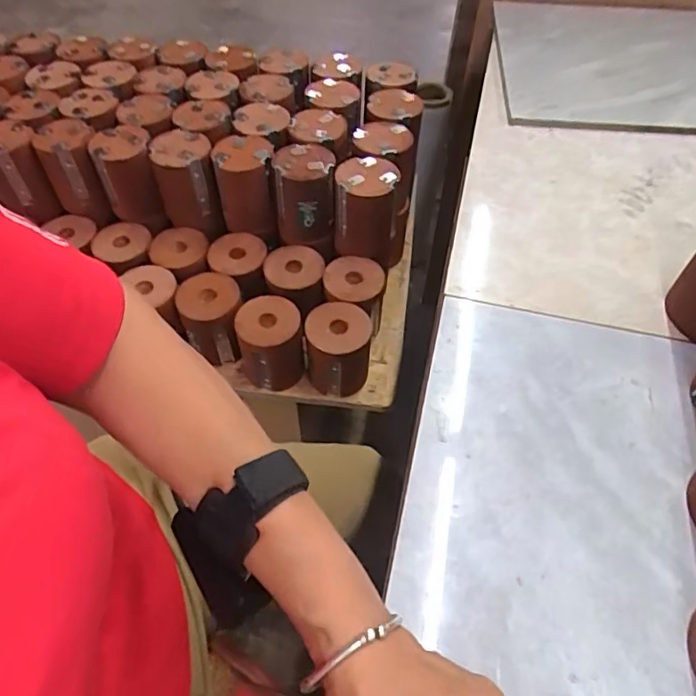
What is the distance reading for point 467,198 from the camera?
0.57 meters

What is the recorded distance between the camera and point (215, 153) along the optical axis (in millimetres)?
691

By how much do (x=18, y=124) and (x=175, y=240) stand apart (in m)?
0.26

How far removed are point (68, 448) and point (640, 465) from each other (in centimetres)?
36.0

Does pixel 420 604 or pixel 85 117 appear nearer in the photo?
pixel 420 604

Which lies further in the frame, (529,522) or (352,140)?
(352,140)

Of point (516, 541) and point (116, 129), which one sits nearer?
point (516, 541)

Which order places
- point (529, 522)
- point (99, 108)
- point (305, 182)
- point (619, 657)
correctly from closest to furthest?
point (619, 657), point (529, 522), point (305, 182), point (99, 108)

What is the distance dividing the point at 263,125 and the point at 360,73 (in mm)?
185

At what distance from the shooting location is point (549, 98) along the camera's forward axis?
0.65 meters

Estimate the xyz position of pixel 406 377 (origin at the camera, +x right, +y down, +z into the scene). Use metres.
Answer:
(0.135, 0.069, 1.277)

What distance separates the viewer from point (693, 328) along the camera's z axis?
1.481 feet

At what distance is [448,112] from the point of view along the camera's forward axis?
4.067 feet

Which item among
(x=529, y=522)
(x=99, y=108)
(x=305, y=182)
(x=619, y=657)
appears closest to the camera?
(x=619, y=657)

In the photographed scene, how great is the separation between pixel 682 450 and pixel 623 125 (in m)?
0.41

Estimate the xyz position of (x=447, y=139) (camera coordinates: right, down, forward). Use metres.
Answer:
(0.237, -0.499, 1.324)

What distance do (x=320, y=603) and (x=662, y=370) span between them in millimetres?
329

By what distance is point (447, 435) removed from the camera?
1.292 ft

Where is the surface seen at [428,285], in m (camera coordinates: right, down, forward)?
(0.195, -0.152, 1.339)

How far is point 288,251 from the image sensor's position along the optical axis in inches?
28.83

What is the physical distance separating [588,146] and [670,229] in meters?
0.14

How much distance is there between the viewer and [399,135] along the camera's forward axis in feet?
2.38

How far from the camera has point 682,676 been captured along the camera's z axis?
0.31 m
